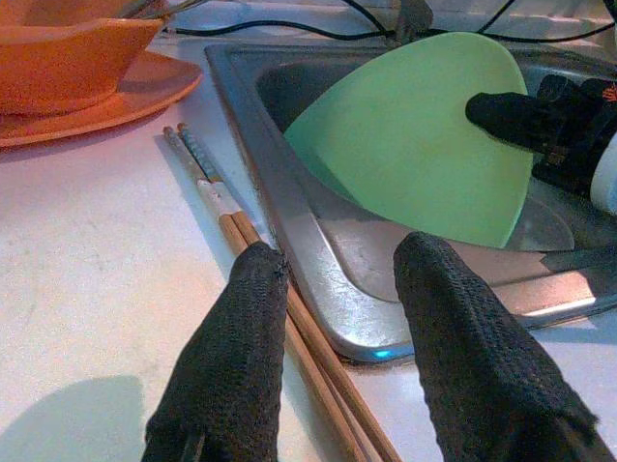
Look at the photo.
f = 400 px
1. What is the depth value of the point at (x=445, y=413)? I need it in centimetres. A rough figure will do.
7 cm
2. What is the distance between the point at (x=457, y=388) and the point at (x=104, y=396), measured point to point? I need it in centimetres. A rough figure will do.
10 cm
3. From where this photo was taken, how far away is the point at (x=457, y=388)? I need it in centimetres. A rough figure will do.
7 cm
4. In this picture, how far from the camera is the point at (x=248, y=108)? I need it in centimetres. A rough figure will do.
30 cm
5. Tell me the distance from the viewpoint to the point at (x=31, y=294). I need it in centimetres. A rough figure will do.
14 cm
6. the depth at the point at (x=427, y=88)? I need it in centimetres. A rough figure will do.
30 cm
